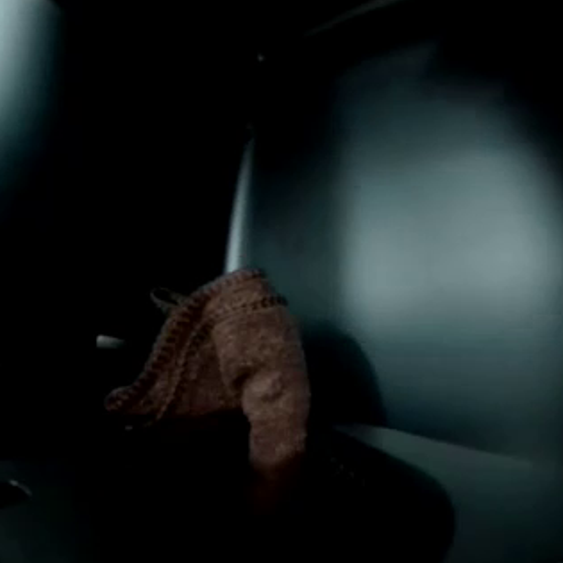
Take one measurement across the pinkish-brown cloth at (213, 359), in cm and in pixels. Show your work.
True size ≈ 6.5 cm
Edges: (163, 328), (306, 417)
Size in pixels = √((306 - 163)² + (417 - 328)²) = 168 px
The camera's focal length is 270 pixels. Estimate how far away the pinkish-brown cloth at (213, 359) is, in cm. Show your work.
Depth = focal length · true size / size in pixels = 270 · 6.5 / 168 = 10.4 cm
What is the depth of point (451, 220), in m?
0.120
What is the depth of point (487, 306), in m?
0.101
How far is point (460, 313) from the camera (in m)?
0.107
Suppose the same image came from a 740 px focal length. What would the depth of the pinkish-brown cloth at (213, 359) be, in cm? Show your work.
Depth = focal length · true size / size in pixels = 740 · 6.5 / 168 = 28.6 cm
